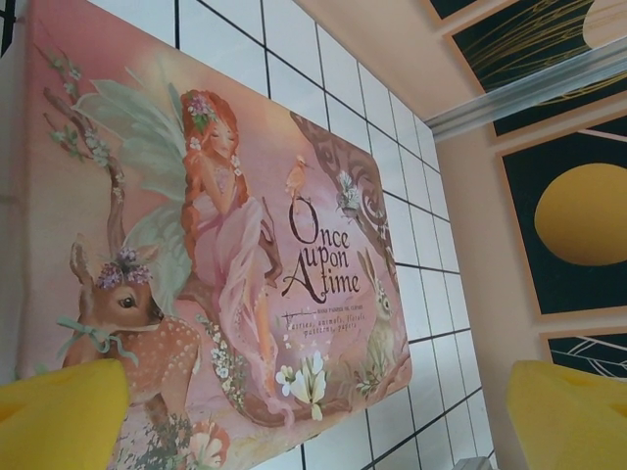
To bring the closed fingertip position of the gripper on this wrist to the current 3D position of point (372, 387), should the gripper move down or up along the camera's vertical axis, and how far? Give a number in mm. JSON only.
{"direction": "down", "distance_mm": 57}

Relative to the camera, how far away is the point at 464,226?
0.77 meters

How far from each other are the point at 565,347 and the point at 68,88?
2.532 feet

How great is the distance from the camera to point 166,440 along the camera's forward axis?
0.410 ft

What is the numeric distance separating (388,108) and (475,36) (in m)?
0.17

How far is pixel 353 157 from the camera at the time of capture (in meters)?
0.28

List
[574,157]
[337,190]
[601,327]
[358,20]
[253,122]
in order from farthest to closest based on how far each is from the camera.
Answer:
[574,157], [601,327], [358,20], [337,190], [253,122]

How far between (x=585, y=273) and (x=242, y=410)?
2.294ft

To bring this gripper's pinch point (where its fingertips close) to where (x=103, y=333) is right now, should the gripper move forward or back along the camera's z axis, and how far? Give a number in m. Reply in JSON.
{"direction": "forward", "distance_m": 0.023}

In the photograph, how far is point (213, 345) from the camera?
150 mm

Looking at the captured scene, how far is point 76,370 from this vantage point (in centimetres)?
8.4

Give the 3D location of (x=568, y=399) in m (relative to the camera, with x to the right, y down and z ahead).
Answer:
(0.049, 0.031, 0.073)

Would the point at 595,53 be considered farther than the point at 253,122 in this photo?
Yes

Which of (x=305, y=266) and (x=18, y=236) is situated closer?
(x=18, y=236)

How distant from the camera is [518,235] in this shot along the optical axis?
720 mm

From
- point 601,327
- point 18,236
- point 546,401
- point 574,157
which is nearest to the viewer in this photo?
point 546,401

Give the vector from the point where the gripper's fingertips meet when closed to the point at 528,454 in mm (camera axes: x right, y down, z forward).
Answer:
(47, 15, -8)

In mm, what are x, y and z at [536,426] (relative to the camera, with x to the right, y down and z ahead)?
(49, 41, 83)

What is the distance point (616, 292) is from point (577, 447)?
0.71m

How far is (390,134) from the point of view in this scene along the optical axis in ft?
1.96

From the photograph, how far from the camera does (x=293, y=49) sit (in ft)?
1.38

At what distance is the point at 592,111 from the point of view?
26.53 inches

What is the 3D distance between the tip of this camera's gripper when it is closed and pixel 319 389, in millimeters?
110

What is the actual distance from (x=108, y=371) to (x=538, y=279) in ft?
2.48

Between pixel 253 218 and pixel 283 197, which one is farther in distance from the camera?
pixel 283 197

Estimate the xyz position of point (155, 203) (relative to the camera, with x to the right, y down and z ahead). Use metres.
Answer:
(-0.058, -0.013, 0.143)

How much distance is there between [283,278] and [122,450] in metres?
0.10
